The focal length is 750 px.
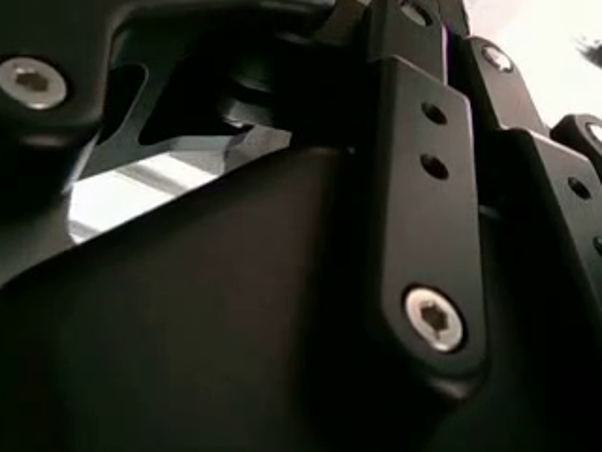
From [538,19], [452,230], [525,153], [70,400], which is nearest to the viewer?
[70,400]

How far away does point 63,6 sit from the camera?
8.6 centimetres

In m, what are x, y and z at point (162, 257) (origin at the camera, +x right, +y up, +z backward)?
(-0.013, -0.003, -0.073)

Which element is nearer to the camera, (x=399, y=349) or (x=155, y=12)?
(x=399, y=349)

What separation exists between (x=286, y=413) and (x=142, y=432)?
0.043 ft

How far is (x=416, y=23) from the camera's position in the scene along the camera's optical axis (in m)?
0.124

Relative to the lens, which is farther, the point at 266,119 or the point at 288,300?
the point at 266,119

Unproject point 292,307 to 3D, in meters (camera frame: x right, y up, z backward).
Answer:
(-0.001, -0.008, -0.076)

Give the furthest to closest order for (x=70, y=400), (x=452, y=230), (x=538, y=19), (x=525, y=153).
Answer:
(x=538, y=19) > (x=525, y=153) > (x=452, y=230) > (x=70, y=400)

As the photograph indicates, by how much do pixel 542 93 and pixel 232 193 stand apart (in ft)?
0.510

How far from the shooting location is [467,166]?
9.5 centimetres

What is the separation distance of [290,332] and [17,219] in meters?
0.030

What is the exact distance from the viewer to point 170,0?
9.6cm

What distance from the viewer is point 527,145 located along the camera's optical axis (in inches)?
4.26

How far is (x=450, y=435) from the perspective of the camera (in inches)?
2.89

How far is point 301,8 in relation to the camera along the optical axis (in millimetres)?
111

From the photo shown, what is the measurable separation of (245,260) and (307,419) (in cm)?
1.8

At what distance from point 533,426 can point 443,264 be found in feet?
0.064

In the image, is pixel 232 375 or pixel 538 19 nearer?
pixel 232 375

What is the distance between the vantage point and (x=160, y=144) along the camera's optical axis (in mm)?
116

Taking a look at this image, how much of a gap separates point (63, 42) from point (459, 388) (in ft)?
0.179

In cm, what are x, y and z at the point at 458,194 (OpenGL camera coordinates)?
(1.9, 0.4, -8.9)

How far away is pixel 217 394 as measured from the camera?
0.216 ft
